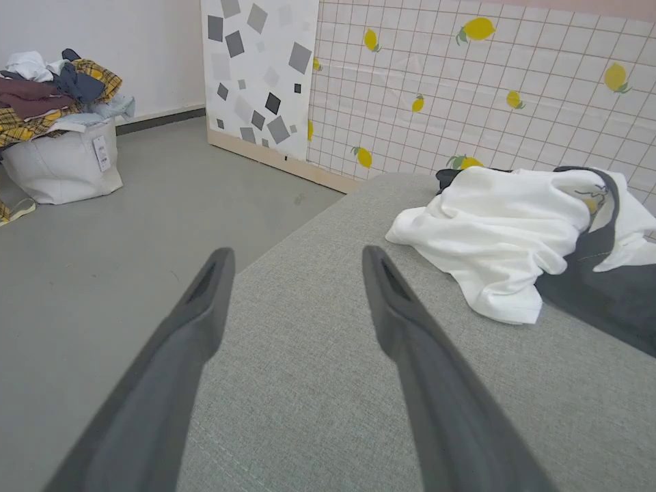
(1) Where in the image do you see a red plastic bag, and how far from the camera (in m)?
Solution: Not found.
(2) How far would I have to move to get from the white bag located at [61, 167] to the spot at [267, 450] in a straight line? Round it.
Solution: About 1.14 meters.
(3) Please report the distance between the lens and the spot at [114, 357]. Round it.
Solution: About 0.62 meters.
